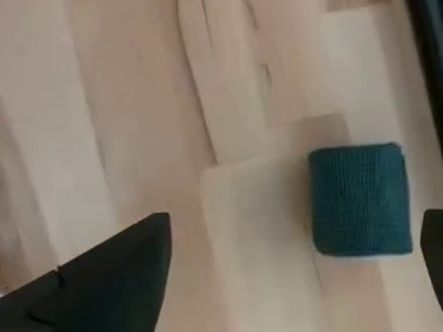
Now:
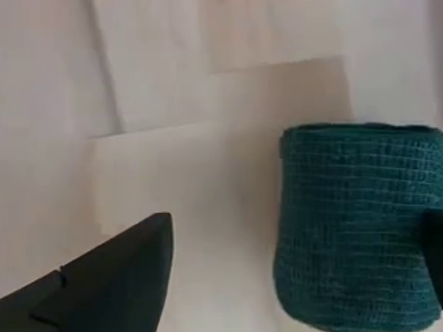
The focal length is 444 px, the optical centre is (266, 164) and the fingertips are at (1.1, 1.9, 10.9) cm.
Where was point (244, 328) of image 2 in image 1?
[296, 275]
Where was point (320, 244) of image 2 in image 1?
[333, 207]
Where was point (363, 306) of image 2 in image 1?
[361, 237]
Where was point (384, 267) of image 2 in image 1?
[370, 213]
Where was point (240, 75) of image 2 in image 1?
[285, 126]
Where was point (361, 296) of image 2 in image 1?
[359, 231]
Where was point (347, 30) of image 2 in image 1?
[344, 96]
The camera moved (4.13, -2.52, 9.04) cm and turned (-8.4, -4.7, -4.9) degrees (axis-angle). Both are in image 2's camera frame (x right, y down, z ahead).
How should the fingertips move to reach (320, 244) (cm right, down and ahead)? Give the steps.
In image 1: (333, 207)
Lens distortion: small
Corrected for the turn = (333, 207) rotated by (8.4, 4.7, 4.9) degrees = (369, 149)
Parallax in y = 149 - 244 = -95 px
Pixels from centre = 149 - 164 = -15 px
Depth = (focal length * move down - pixels from centre * move ahead) / parallax = (444 * (-2.52) - (-15) * 9.04) / (-95) = (-1118.88 - (-135.6)) / (-95) = -983.28 / (-95) = 10.4 cm
Right of the camera = (x - centre x) * depth / focal length = (320 - 266) * 10.4 / 444 = 1.3 cm
Down from the camera = (y - centre y) * depth / focal length = (244 - 164) * 10.4 / 444 = 1.9 cm
Offset = (right, down, depth) - fingertips = (1.3, 1.9, 10.4) - (1.1, 1.9, 10.9) = (0.2, 0.0, -0.5) cm
Between the fingers? yes
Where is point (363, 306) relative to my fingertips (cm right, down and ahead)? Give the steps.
In image 1: (361, 237)
Lens distortion: small
Corrected for the turn = (361, 237) rotated by (8.4, 4.7, 4.9) degrees = (394, 182)
Parallax in y = 182 - 306 = -124 px
Pixels from centre = 182 - 164 = 18 px
Depth = (focal length * move down - pixels from centre * move ahead) / parallax = (444 * (-2.52) - 18 * 9.04) / (-124) = (-1118.88 - 162.72) / (-124) = -1281.6 / (-124) = 10.3 cm
Right of the camera = (x - centre x) * depth / focal length = (363 - 266) * 10.3 / 444 = 2.3 cm
Down from the camera = (y - centre y) * depth / focal length = (306 - 164) * 10.3 / 444 = 3.3 cm
Offset = (right, down, depth) - fingertips = (2.3, 3.3, 10.3) - (1.1, 1.9, 10.9) = (1.2, 1.4, -0.6) cm
Between the fingers? maybe
